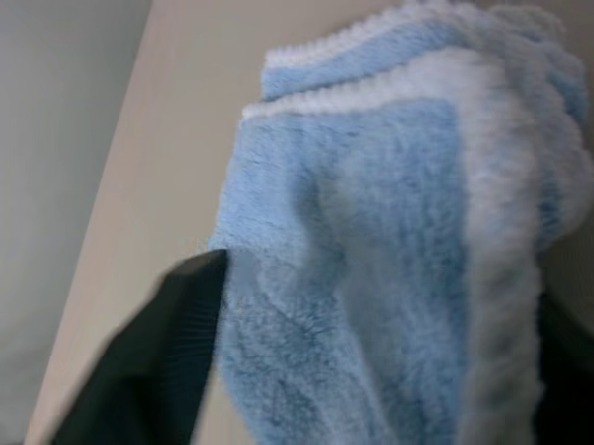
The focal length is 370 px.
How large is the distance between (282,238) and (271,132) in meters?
0.035

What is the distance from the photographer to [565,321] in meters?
0.067

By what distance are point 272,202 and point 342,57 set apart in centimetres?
4.8

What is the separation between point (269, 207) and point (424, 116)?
0.061m

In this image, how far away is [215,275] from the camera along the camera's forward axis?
9.0 centimetres

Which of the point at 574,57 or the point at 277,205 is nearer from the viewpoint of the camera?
the point at 574,57

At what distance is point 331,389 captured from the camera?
9.8cm

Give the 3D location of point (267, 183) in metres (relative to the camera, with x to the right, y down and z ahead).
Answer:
(-0.008, -0.013, 0.122)

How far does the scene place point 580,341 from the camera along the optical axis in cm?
6.2

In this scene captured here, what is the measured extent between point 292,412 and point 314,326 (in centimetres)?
2.5

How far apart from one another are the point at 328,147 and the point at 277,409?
0.250ft

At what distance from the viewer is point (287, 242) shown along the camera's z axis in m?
0.114

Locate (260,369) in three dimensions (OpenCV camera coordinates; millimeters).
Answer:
(-10, 45, 111)

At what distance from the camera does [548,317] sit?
0.069 metres

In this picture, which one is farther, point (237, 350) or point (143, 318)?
point (237, 350)

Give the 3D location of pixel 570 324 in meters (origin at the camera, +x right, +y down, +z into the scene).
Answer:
(0.051, 0.019, 0.066)

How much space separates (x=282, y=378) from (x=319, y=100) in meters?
0.081

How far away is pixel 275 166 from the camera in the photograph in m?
0.119

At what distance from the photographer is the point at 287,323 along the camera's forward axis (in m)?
0.109

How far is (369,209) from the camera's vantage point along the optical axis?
85 millimetres

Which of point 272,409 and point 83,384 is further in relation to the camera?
point 272,409
